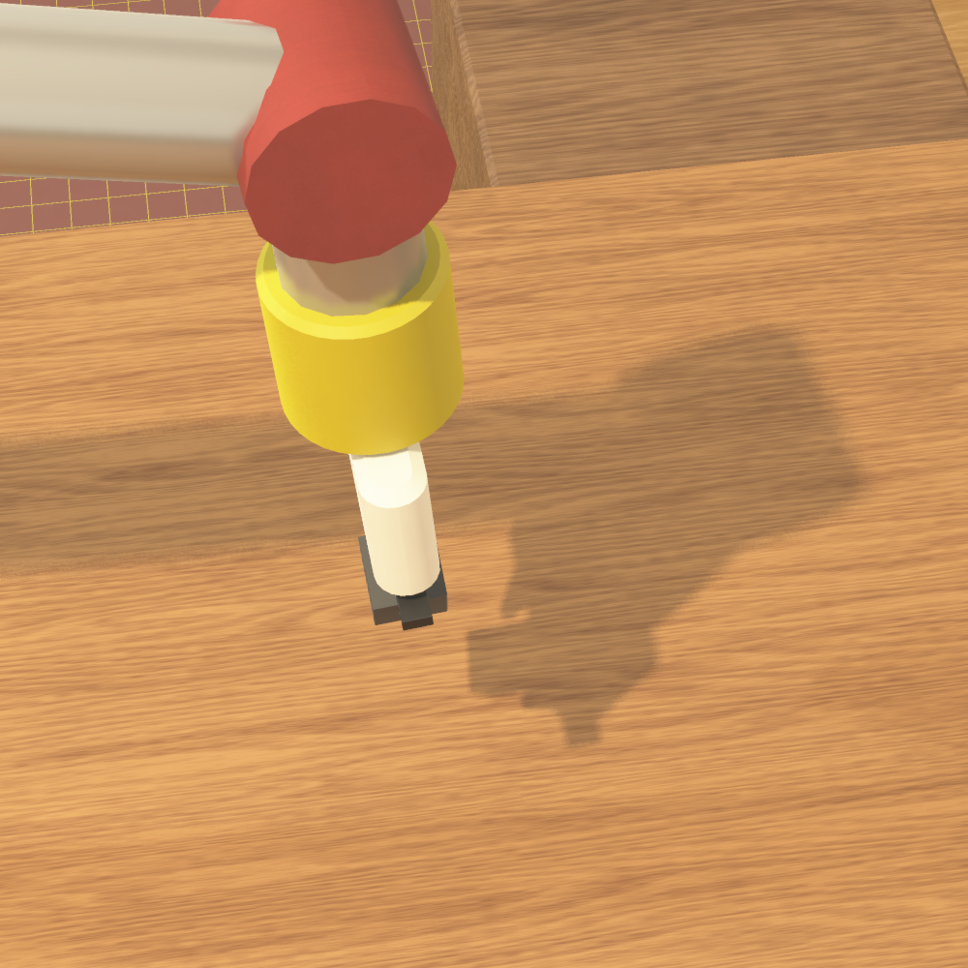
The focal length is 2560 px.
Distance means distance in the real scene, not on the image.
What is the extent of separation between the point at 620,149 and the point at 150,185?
93.3 centimetres

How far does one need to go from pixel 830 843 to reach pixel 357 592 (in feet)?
0.791

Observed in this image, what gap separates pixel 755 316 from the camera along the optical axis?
127.0 centimetres

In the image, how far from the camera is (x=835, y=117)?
1.456 meters

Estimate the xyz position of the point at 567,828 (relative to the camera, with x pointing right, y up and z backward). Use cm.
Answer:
(3.5, -14.4, -107.5)

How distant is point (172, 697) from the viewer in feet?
3.668

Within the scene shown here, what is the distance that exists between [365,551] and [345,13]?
264 millimetres

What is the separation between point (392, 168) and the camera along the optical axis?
2.595 ft

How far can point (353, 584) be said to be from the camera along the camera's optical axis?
115.9 centimetres

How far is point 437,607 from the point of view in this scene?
3.308 feet

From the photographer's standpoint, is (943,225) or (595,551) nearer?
(595,551)

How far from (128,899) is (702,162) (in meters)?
0.582

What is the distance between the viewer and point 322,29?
2.587 feet

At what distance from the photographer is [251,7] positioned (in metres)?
0.804

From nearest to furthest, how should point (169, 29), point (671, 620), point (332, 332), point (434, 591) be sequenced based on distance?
point (169, 29) → point (332, 332) → point (434, 591) → point (671, 620)

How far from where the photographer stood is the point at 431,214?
810 mm

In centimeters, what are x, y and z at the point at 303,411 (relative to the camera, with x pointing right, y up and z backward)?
(-6.3, 2.5, -89.2)

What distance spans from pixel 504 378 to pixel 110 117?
0.496 meters

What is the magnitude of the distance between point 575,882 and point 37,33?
17.91 inches

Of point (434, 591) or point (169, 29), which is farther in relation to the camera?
point (434, 591)

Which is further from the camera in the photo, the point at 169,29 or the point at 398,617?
the point at 398,617

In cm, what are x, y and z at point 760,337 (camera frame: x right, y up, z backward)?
(13.6, 7.2, -126.1)

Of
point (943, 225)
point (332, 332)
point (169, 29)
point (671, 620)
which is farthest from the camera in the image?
point (943, 225)
